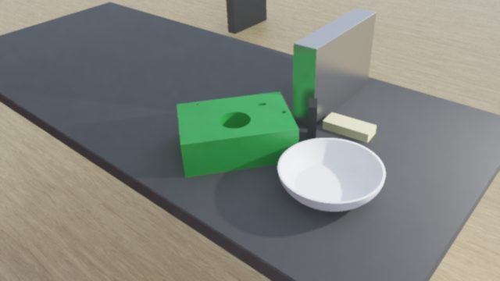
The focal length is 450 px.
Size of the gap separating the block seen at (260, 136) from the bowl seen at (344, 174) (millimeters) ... 5
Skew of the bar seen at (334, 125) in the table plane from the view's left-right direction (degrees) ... 35
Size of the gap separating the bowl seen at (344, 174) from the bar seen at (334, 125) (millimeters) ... 70
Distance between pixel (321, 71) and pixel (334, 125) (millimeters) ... 100
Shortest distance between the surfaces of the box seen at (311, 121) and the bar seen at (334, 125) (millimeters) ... 21
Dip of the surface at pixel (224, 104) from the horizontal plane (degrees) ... 0
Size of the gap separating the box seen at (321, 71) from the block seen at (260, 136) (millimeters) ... 22
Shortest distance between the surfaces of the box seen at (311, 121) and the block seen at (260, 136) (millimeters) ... 29
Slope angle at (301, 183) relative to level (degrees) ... 0
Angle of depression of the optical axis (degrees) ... 34
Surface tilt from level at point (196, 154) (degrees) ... 90
